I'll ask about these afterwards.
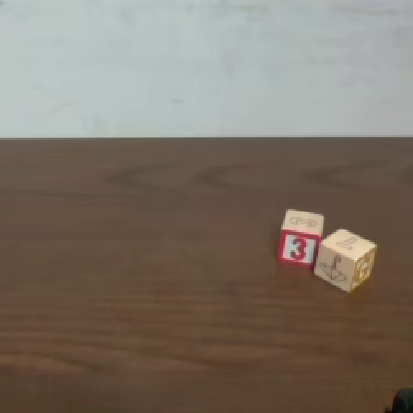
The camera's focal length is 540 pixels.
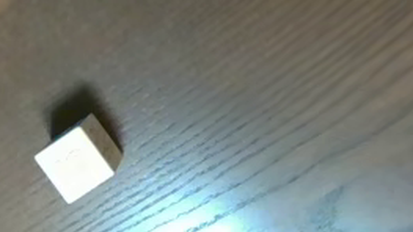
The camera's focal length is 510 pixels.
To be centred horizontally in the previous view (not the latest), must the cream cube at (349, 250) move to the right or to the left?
Left.
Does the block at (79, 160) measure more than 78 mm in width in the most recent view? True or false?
False.
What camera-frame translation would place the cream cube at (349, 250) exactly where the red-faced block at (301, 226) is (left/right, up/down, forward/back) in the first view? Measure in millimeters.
Left 28 mm; up 17 mm; forward 26 mm.
